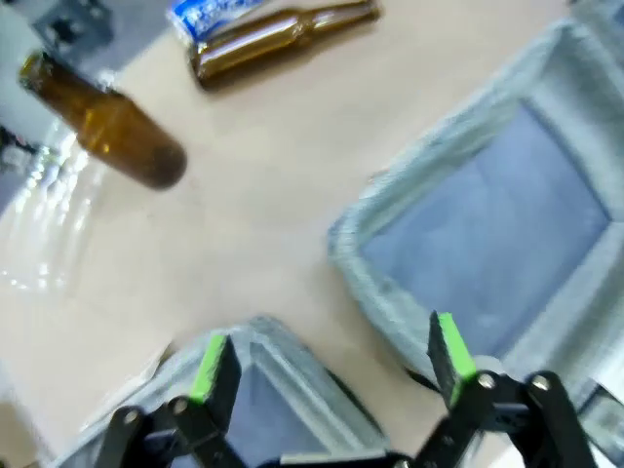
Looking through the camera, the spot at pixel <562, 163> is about 288 mm away.
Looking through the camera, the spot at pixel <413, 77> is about 318 mm away.
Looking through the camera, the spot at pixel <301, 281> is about 304 mm away.
